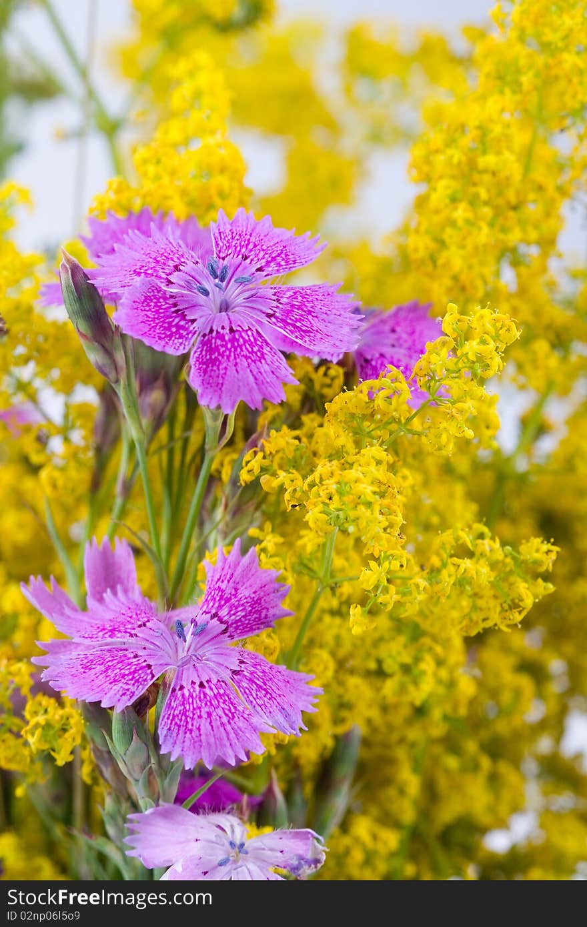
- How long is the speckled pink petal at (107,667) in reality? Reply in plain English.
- I'd say 1.4 cm.
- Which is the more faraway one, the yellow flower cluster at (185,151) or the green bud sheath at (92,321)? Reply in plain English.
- The farther one is the yellow flower cluster.
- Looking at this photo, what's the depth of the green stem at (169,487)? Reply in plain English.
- About 17.6 cm.
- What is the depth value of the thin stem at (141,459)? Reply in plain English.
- The depth is 16.0 cm.
